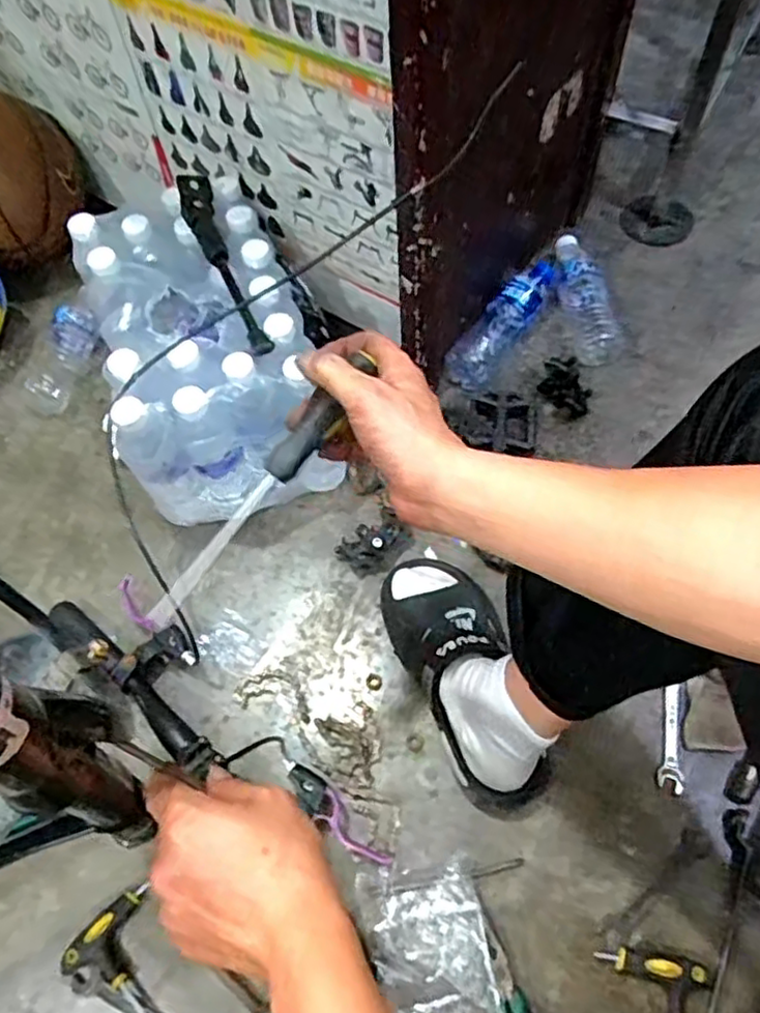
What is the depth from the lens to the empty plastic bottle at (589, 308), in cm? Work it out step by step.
Edge pixels: (562, 236), (607, 362)
Actual span parallel to the image plane ≈ 19.0 cm
Span in pixels = √((607 - 562)² + (362 - 236)²) = 134 px
Focal length ≈ 690 px
Distance from the camera = focal length × actual span / span in pixels = 690 × 19.0 / 134 = 97.8 cm
